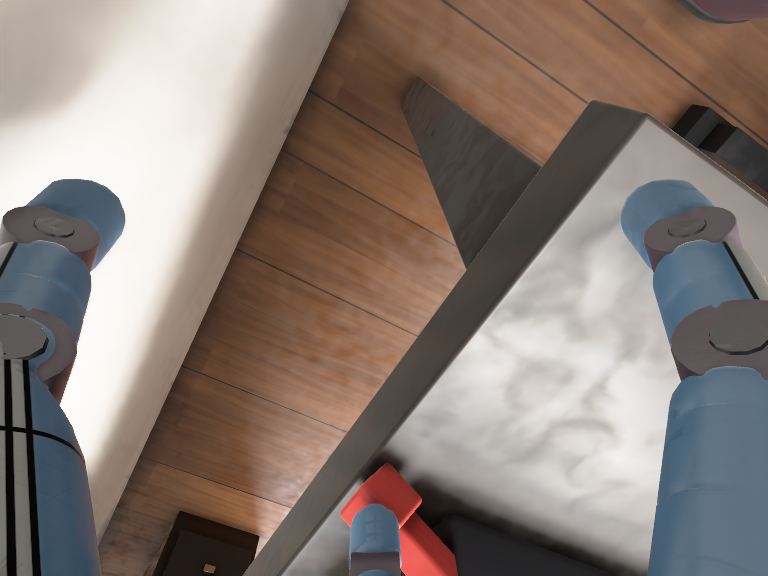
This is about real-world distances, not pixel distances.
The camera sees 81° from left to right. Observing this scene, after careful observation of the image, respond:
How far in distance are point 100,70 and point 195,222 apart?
0.281m

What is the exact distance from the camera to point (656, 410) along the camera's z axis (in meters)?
0.190

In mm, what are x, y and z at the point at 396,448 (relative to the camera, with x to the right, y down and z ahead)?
(5, 70, 198)

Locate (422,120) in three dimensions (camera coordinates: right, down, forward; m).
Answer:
(0.047, -0.202, 0.548)

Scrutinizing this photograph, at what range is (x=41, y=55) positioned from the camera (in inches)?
4.51

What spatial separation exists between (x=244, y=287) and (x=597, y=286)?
3.082 feet

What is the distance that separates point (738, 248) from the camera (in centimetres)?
8.4

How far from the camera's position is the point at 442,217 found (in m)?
0.946

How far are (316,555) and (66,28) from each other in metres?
0.241

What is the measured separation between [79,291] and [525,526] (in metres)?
0.224

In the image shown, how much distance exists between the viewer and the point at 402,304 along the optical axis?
3.424ft

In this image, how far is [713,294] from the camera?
0.075m

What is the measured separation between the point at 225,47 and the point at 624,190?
222 millimetres

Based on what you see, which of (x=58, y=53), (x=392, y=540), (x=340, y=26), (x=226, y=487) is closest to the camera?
(x=58, y=53)

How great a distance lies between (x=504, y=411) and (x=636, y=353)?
0.184ft

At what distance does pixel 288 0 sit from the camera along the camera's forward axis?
342 millimetres

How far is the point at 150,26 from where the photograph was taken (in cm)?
16.1

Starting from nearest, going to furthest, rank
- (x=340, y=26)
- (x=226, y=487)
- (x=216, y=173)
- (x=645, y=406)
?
(x=645, y=406)
(x=216, y=173)
(x=340, y=26)
(x=226, y=487)

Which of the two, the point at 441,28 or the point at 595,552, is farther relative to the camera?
the point at 441,28

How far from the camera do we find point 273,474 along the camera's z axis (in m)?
1.304

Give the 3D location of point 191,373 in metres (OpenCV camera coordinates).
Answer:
(-0.479, 0.213, 1.128)

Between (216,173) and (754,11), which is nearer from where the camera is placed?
(216,173)

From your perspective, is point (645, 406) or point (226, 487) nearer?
point (645, 406)
